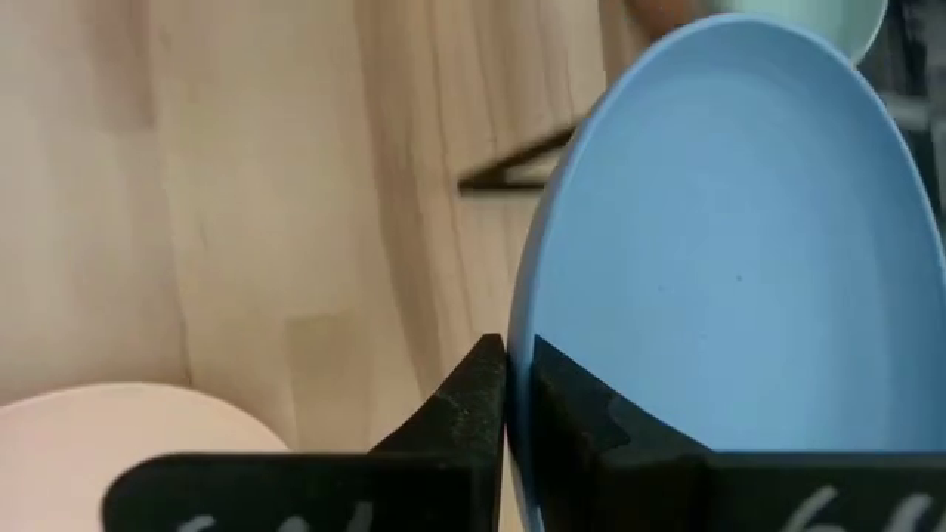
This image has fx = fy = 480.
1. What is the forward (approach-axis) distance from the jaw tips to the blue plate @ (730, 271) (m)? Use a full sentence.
The fingertips would come level with the blue plate @ (730, 271) after a forward move of 0.048 m.
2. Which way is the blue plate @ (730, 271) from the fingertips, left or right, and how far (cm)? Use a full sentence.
The side offset from the fingertips to the blue plate @ (730, 271) works out to 7.3 cm right.
